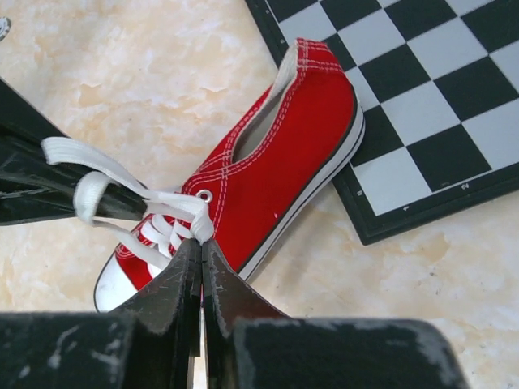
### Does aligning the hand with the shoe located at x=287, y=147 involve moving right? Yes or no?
yes

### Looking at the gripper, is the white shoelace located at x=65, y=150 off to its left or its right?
left

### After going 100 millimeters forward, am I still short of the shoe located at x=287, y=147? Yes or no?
no

